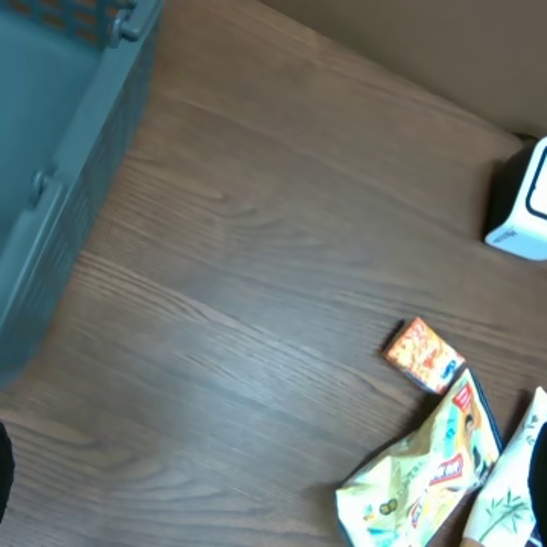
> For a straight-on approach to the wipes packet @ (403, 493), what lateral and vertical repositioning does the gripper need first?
right by 13.6 centimeters, down by 32.7 centimeters
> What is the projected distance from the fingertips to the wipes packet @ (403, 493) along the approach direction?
26.4 centimeters
